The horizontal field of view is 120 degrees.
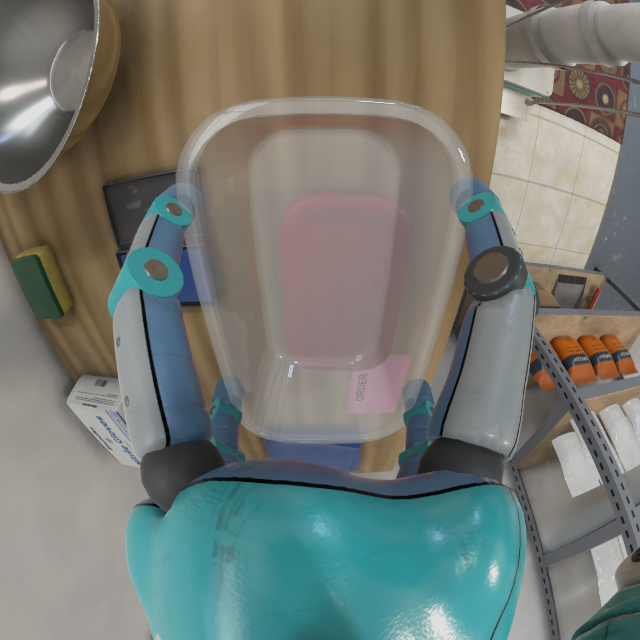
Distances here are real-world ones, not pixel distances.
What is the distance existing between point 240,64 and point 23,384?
0.513m

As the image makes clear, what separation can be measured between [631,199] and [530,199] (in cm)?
81.5

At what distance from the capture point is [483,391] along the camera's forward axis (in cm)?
4.5

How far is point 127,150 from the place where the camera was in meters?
0.215

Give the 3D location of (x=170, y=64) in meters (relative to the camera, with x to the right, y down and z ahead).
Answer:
(-0.126, -0.215, 0.171)

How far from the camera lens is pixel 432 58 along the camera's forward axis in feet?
0.565

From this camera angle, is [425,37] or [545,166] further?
[545,166]

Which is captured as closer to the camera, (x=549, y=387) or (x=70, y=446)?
(x=70, y=446)

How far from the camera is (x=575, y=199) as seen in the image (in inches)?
40.48

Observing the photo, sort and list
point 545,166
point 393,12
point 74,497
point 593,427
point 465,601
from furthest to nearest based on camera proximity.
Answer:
point 545,166 > point 593,427 > point 74,497 > point 393,12 > point 465,601

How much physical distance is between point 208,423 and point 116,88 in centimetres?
30.8

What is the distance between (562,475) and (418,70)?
1.277m

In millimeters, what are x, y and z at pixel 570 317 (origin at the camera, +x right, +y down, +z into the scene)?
(943, -9, 877)

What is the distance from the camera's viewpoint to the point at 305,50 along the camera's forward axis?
0.174m

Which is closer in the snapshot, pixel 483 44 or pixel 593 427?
pixel 483 44

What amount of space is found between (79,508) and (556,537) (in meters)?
1.303

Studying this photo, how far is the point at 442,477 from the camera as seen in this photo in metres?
0.038

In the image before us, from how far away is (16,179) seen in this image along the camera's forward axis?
142mm

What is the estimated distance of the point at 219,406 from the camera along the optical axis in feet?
0.440

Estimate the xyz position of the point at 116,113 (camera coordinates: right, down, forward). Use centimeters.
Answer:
(-18.7, -19.0, 19.0)

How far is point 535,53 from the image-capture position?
1.224 feet

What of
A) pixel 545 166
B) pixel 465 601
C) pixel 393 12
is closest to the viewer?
pixel 465 601

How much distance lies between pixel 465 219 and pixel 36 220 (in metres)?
0.433
